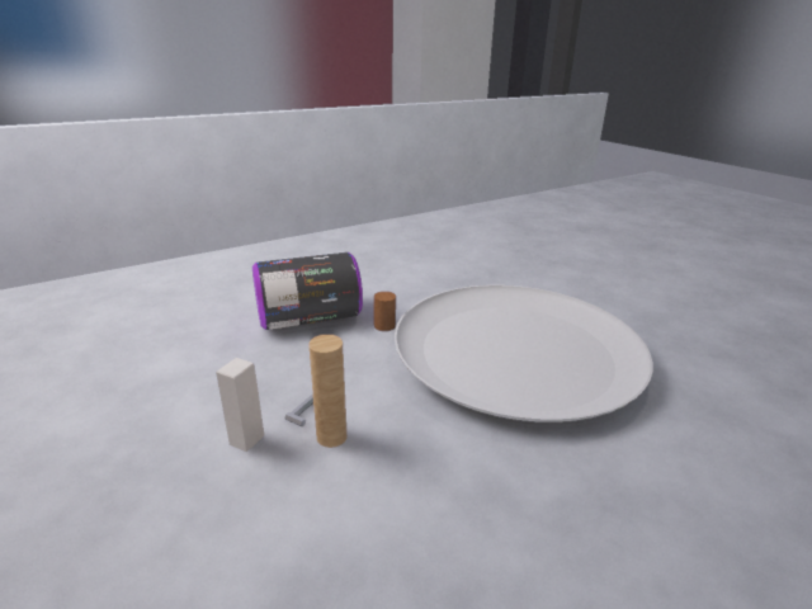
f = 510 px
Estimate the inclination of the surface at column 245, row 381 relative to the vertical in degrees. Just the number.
0
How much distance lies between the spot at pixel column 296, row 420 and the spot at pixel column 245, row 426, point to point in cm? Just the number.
4.7
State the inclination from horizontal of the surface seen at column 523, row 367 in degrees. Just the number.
0
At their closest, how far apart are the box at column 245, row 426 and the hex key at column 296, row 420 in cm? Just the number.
2.2
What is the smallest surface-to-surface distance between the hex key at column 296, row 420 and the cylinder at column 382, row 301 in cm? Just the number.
12.6
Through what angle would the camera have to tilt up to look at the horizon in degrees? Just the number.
27
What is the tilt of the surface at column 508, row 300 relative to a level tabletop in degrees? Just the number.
23
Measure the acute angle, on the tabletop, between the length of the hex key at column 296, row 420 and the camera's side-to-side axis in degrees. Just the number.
61
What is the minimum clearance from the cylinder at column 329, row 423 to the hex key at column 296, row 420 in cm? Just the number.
1.6
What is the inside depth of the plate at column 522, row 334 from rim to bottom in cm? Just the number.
1.6
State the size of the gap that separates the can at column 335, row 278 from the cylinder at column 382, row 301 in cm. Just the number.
1.2
